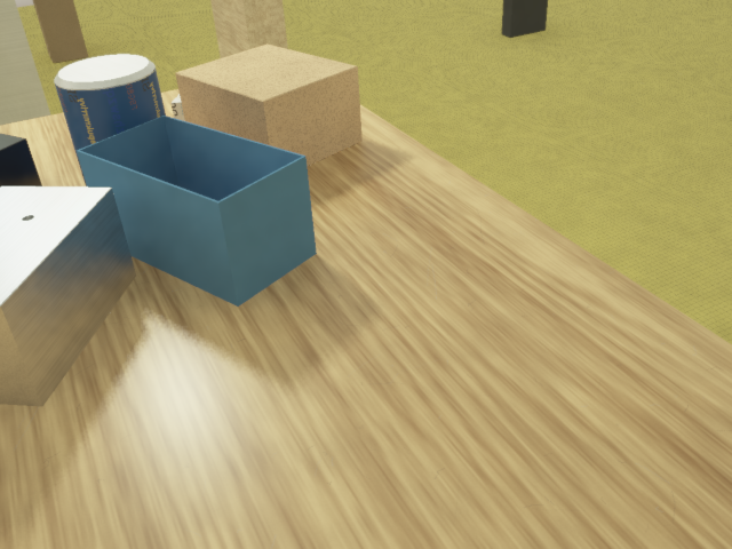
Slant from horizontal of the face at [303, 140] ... 90°
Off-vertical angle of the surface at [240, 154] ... 0°
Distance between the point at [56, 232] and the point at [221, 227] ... 93 millimeters
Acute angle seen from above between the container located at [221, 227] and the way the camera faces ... 50°
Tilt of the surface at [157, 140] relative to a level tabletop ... 90°
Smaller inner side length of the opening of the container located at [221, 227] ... 74 millimeters
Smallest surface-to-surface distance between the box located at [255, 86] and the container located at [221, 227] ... 68 millimeters
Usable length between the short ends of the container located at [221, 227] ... 143 millimeters
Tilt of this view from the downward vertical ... 56°
